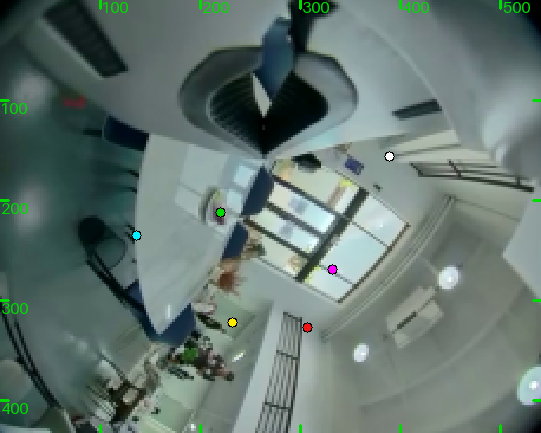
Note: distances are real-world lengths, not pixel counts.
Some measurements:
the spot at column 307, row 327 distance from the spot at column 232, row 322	3.3m
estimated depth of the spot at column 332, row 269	4.3m
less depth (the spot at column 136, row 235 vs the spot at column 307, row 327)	the spot at column 136, row 235
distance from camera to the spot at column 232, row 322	5.4m
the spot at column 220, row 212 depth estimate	0.5m
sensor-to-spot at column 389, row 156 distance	3.0m
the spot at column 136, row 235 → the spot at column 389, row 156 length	4.5m
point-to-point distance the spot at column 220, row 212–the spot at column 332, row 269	4.7m
